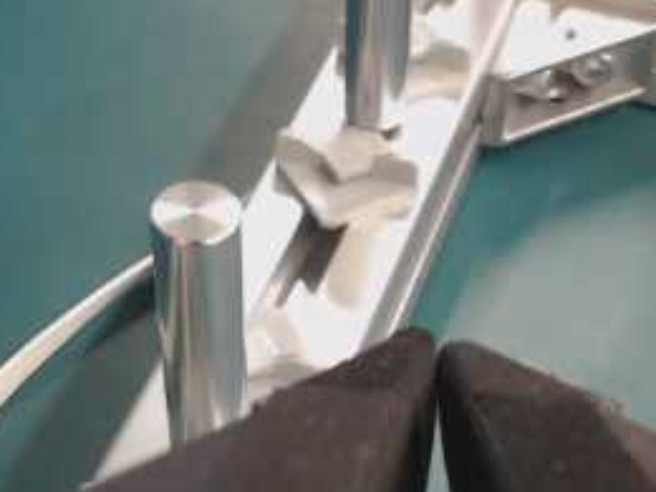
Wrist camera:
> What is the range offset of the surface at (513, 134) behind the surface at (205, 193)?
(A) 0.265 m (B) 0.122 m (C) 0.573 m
(B)
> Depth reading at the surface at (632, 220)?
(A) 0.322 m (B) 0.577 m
(A)
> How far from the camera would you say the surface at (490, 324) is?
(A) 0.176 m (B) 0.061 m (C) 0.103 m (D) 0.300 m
(D)
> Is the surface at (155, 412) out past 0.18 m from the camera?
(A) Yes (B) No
(A)
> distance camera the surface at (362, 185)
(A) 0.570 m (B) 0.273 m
(B)
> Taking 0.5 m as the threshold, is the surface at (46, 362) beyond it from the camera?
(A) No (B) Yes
(A)
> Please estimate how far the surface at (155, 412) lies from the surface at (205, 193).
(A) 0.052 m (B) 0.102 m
(A)
